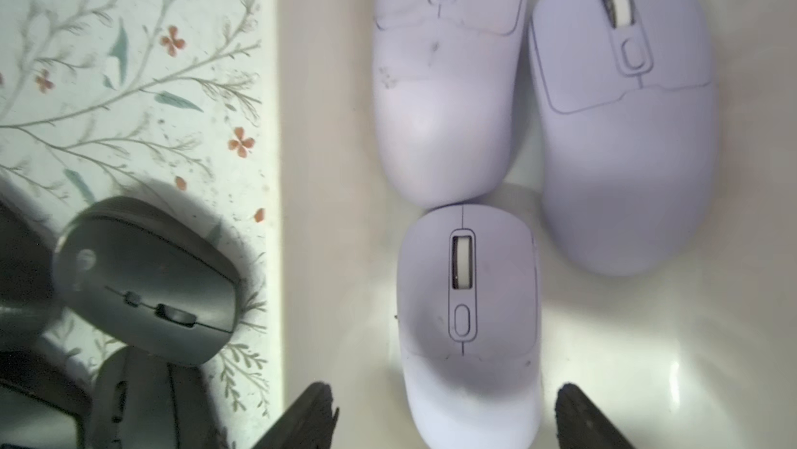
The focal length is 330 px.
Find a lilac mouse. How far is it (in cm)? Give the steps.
Location: (468, 293)
Edge pixels: (400, 339), (539, 336)
Span in pixels = sqrt((539 - 400)^2 + (339 - 336)^2) = 139 px
Real span: about 5.1 cm
Distance from the camera = focal length * real span / span in pixels = 330 * 5.1 / 139 = 12.1 cm
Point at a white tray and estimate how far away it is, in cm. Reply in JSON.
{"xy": [711, 363], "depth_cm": 14.2}
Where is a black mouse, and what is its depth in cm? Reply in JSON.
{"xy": [149, 282], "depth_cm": 15.3}
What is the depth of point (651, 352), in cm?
14.5
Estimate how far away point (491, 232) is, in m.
0.12
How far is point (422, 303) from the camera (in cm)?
11.8
